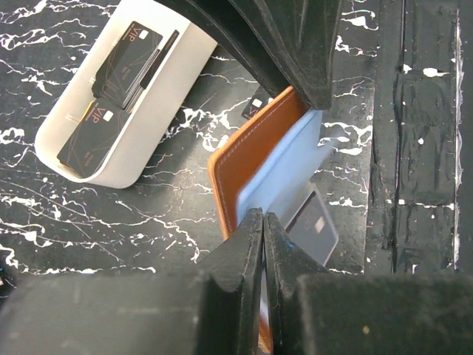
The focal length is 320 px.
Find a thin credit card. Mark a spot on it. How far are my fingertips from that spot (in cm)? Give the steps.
Where the fingertips would meet: at (261, 218), depth ≈ 14.9 cm
Thin credit card: at (89, 144), depth ≈ 36.9 cm
Forward = object depth - fingertip depth = 36.9 - 14.9 = 22.0 cm
Right of the fingertips ≈ -20.4 cm
Down from the fingertips ≈ -5.9 cm
Straight-line distance = √(forward² + right² + down²) = √(22.0² + (-20.4)² + (-5.9)²) = 30.6 cm
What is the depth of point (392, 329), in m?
0.03
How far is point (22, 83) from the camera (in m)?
0.49
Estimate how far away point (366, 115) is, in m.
0.40
